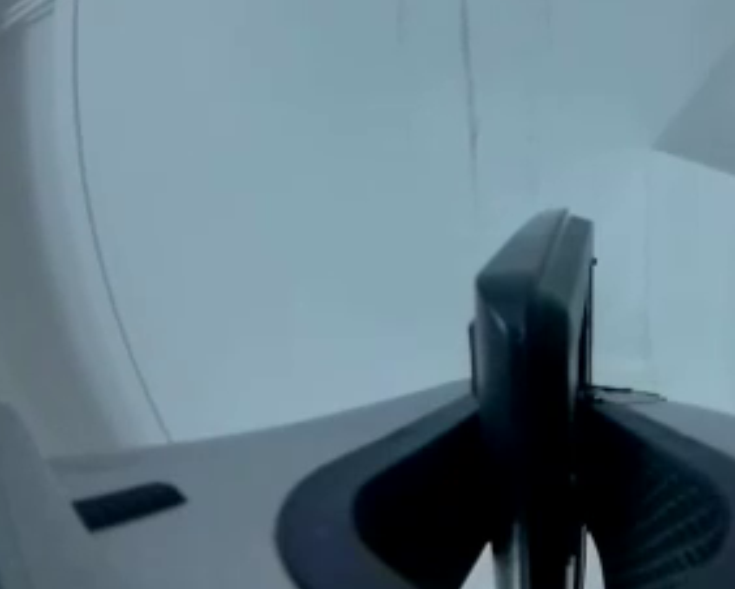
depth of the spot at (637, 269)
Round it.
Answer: 60 centimeters.
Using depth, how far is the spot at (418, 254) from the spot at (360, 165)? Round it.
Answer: 20 centimeters.
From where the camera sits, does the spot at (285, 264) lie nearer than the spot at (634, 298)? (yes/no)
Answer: No.
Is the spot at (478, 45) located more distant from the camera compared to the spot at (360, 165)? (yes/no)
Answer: No.
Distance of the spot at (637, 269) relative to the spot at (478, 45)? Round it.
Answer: 50 centimeters.
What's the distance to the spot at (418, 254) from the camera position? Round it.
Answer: 77 centimeters.
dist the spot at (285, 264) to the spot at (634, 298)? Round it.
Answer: 73 centimeters.
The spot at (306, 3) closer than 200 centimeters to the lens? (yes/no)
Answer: Yes.
